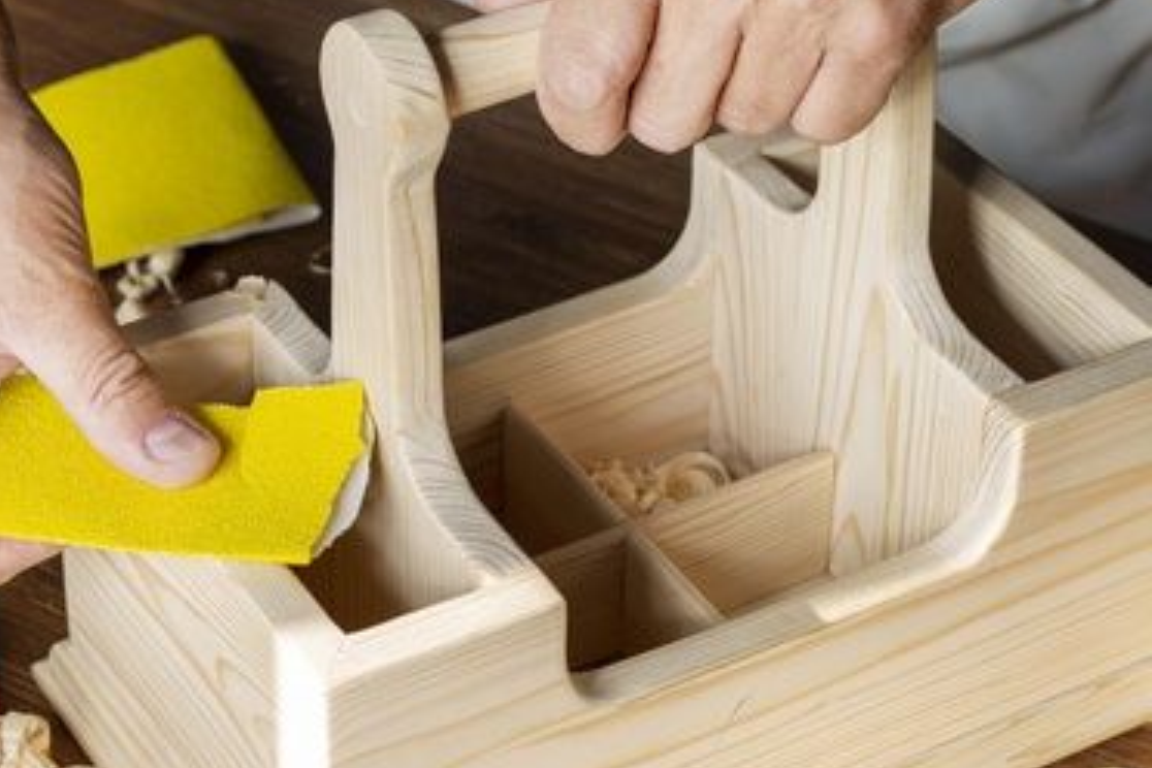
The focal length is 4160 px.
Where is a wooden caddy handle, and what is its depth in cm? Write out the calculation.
Location: (490, 72)
Edges: (336, 196), (930, 171)
Size in the image = sqrt((930 - 336)^2 + (196 - 171)^2) = 595 px
Actual size ≈ 13.8 cm
Distance = focal length * actual size / size in the image = 4160 * 13.8 / 595 = 96.5 cm
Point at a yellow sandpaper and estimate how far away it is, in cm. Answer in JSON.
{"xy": [128, 512], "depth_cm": 96.8}
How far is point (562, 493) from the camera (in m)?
1.055
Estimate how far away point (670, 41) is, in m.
0.981
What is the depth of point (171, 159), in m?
1.229
